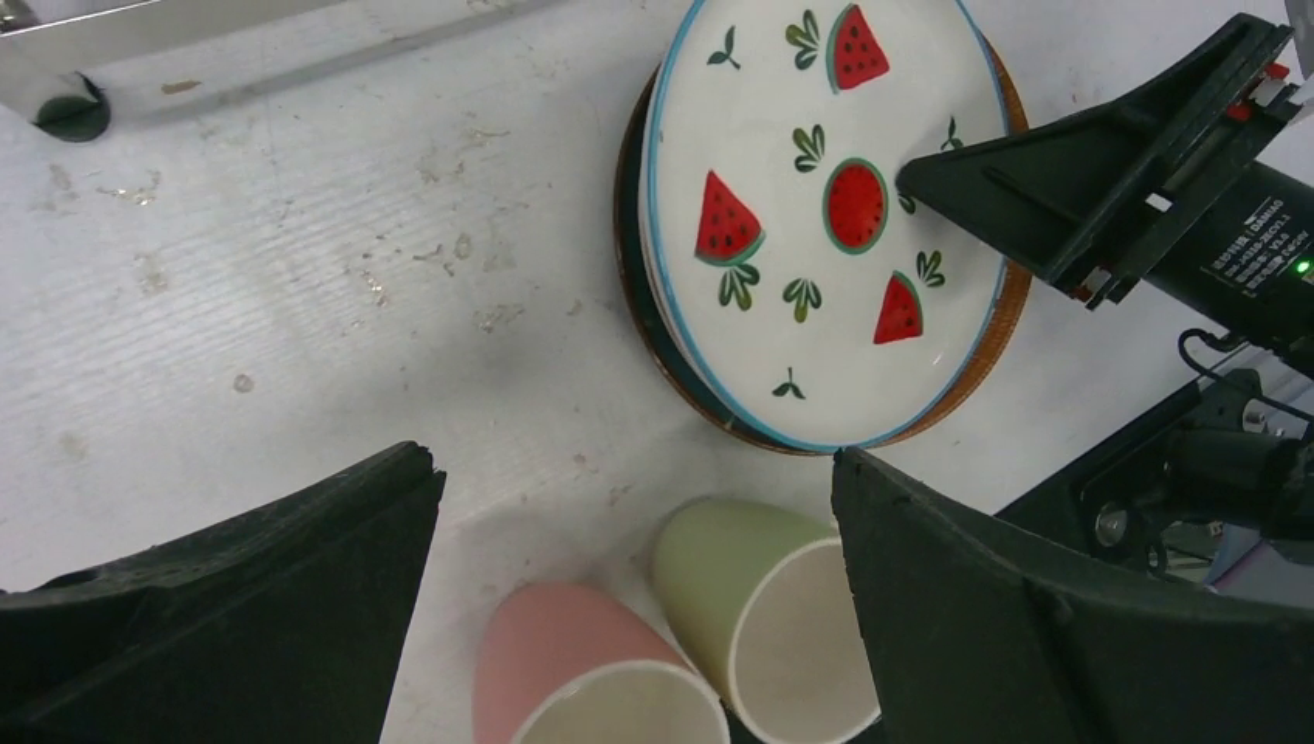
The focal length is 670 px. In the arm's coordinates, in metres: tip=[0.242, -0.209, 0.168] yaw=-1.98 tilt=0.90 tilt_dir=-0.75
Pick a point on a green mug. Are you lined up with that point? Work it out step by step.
Green mug: pixel (746, 575)
Spot straight below the gripper: (506, 400)
Error right in the image ≈ 0.069 m
Error up in the image ≈ -0.057 m
Image right, in the arm's axes = (cos(yaw), sin(yaw)) = (cos(-1.98), sin(-1.98)) = (-0.398, -0.917)
Image up, in the arm's axes = (-sin(yaw), cos(yaw)) = (0.917, -0.398)
Move = error right × image right + error up × image up = 0.069 × (-0.398, -0.917) + (-0.057) × (0.917, -0.398) = (-0.080, -0.041) m
New position = tip + move = (0.242, -0.209) + (-0.080, -0.041) = (0.162, -0.250) m
Distance to move = √((-0.080)² + (-0.041)²) = 0.090 m
Lined up (within 0.02 m)? 0.090 ≥ 0.02, so no
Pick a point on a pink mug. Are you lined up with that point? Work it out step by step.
Pink mug: pixel (575, 668)
Spot straight below the gripper: (506, 400)
Error right in the image ≈ 0.005 m
Error up in the image ≈ -0.079 m
Image right, in the arm's axes = (cos(yaw), sin(yaw)) = (cos(-1.98), sin(-1.98)) = (-0.398, -0.917)
Image up, in the arm's axes = (-sin(yaw), cos(yaw)) = (0.917, -0.398)
Move = error right × image right + error up × image up = 0.005 × (-0.398, -0.917) + (-0.079) × (0.917, -0.398) = (-0.074, 0.027) m
New position = tip + move = (0.242, -0.209) + (-0.074, 0.027) = (0.168, -0.182) m
Distance to move = √((-0.074)² + 0.027²) = 0.079 m
Lined up (within 0.02 m)? 0.079 ≥ 0.02, so no
